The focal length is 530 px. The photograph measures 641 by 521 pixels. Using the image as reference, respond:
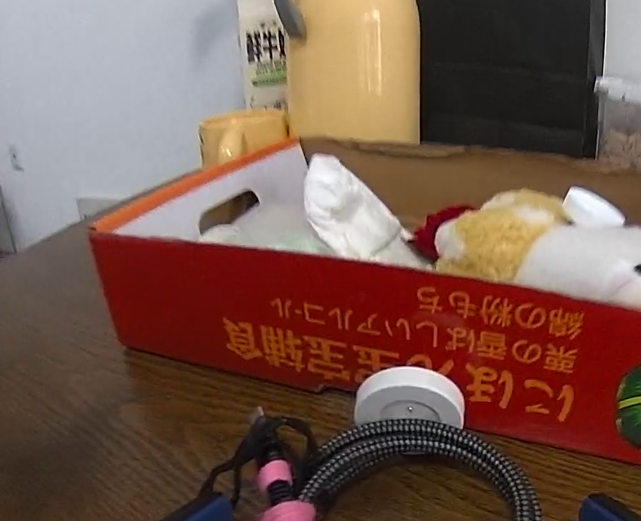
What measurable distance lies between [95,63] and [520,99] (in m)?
0.991

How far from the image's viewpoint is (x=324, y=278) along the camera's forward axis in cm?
20.3

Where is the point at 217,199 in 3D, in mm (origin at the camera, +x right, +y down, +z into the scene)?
(-69, -42, 352)

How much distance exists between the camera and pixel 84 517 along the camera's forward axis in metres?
0.179

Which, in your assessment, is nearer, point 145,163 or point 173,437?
point 173,437

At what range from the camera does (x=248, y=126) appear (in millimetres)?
531

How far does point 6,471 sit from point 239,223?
201 millimetres

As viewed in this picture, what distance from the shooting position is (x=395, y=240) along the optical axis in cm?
30.6

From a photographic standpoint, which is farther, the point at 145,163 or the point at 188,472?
the point at 145,163

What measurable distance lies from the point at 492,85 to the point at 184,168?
685 mm

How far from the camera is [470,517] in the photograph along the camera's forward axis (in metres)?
0.163

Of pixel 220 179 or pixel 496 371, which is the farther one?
pixel 220 179

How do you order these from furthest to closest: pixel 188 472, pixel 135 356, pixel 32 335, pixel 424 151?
pixel 424 151
pixel 32 335
pixel 135 356
pixel 188 472

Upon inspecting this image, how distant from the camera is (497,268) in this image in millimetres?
212

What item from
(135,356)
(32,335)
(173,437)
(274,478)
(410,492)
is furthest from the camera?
(32,335)

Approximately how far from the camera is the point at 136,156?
3.735ft

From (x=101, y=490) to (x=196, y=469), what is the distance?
0.043 metres

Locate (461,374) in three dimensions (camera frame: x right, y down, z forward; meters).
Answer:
(0.053, 0.042, 0.193)

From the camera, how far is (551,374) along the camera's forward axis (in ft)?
0.573

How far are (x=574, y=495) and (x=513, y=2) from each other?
1.692 feet

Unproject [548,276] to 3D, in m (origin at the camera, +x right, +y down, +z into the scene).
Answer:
(0.089, 0.004, 0.197)

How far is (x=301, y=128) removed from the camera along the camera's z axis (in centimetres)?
54.4

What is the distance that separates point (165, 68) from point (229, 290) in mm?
911
